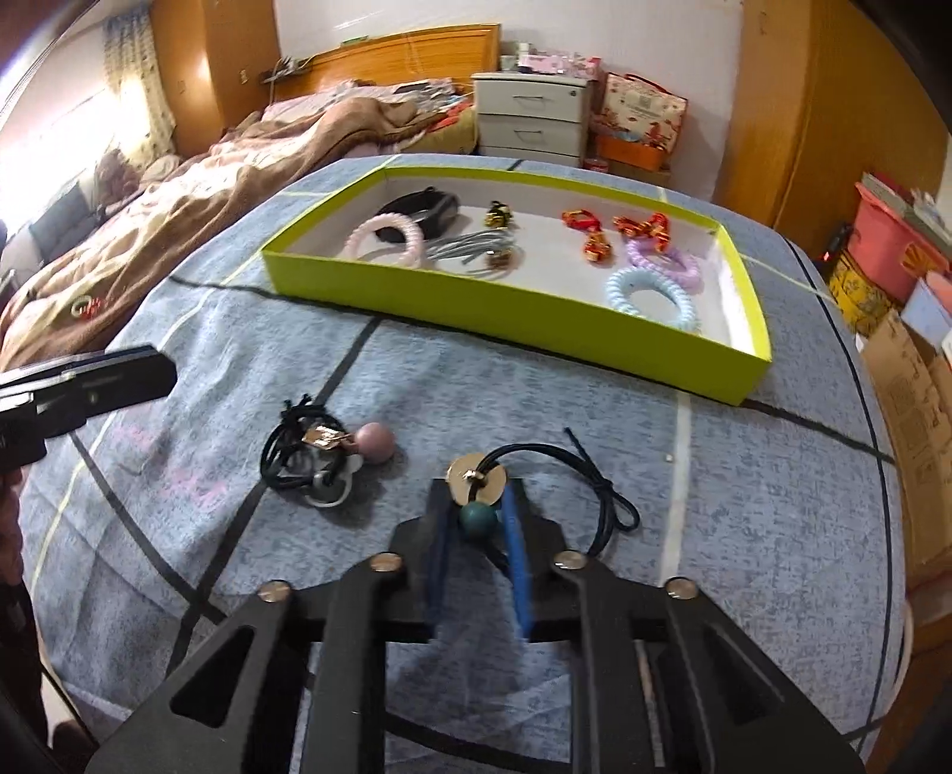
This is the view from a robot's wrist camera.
In the wrist camera image, does the lime-green box at x=589, y=331 need to be moved right or left to be at the pink bead at x=375, y=442?
Left.
On the screen, which way vertically is the lime-green box at x=589, y=331 from the green bead at x=477, y=517? Up or down?
Up.
where is the pink bead at x=375, y=442 relative to the green bead at x=477, y=517 in camera left/right, up/down, forward/back terms? Give it in centimeters.
3.7 cm to the left / 2.1 cm up / 1.8 cm forward.
Quick check: is the pink bead at x=375, y=442 too wide for fingers that open to 3.5 cm?
No.
